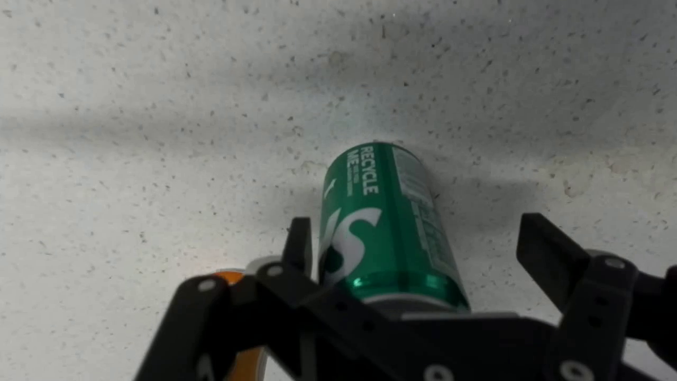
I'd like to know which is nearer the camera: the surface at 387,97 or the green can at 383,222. The green can at 383,222.
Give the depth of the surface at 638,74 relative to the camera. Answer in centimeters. About 17.7 cm.
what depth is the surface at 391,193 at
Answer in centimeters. About 16.0 cm.
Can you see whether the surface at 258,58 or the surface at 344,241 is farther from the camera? The surface at 258,58.
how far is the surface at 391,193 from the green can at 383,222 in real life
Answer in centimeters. About 1.8 cm.
